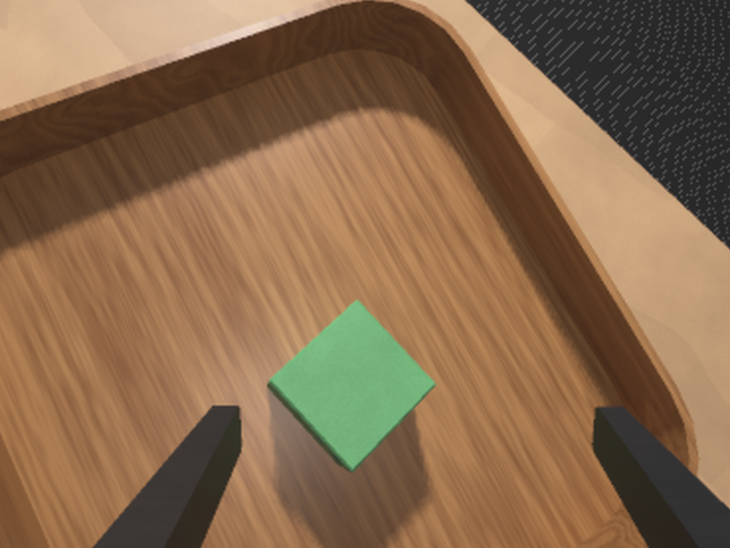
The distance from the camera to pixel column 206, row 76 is 10.8 inches.
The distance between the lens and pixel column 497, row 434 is 11.0 inches.
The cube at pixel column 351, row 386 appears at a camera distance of 9.0 inches.
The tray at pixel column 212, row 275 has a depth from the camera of 10.8 inches.
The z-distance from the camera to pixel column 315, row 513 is 10.2 inches.
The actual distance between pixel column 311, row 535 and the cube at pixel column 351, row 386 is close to 2.9 inches.
